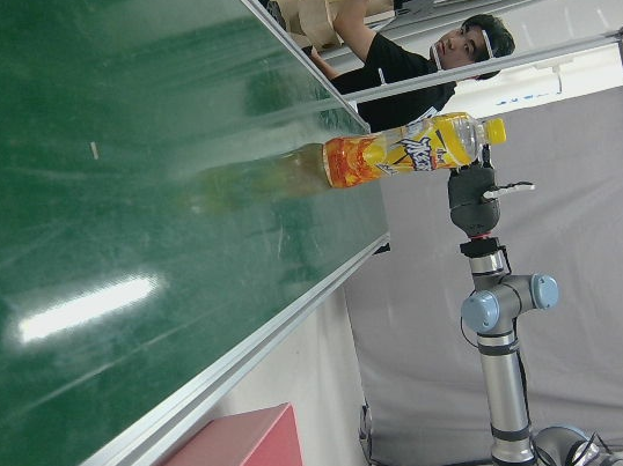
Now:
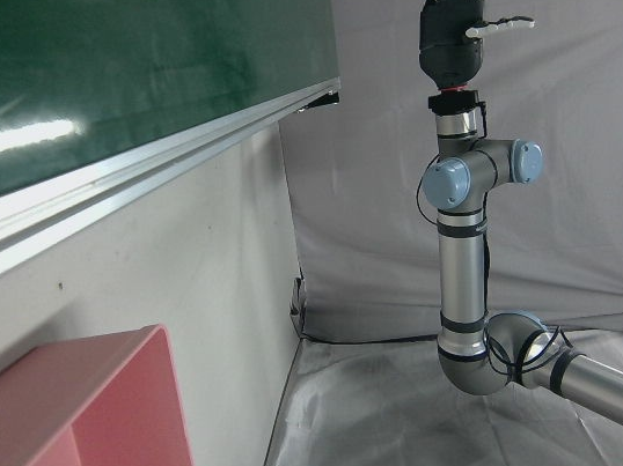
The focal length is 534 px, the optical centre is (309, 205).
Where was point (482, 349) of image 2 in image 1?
[530, 456]
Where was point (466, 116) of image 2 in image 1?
[492, 257]
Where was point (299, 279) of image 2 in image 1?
[364, 407]
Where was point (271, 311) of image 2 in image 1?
[344, 431]
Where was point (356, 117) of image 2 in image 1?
[404, 261]
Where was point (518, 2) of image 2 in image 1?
[528, 165]
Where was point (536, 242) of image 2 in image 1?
[577, 364]
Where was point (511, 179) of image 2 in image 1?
[534, 306]
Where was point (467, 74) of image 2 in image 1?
[489, 225]
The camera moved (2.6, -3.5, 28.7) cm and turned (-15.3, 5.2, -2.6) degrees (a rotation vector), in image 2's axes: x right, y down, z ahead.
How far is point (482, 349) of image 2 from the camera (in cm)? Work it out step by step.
Match in image 1: (530, 456)
Lens distortion: small
Without the rotation = (530, 456) rotated by (15.3, -5.2, 2.6) degrees = (452, 301)
Disparity in y = 301 - 349 = -48 px
Pixels from centre = 301 - 205 = 96 px
Depth = (focal length · move down - pixels from centre · move ahead) / disparity = (534 · (-3.5) - 96 · 28.7) / (-48) = (-1869 - 2755.2) / (-48) = -4624.2 / (-48) = 96.3 cm
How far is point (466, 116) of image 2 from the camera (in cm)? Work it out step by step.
Match in image 1: (492, 257)
Lens distortion: small
Without the rotation = (492, 257) rotated by (15.3, -5.2, 2.6) degrees = (441, 121)
Disparity in x = 441 - 466 = -25 px
Pixels from centre = 441 - 309 = 132 px
Depth = (focal length · move right - pixels from centre · move ahead) / disparity = (534 · 2.6 - 132 · 28.7) / (-25) = (1388.4 - 3788.4) / (-25) = -2400 / (-25) = 96.0 cm
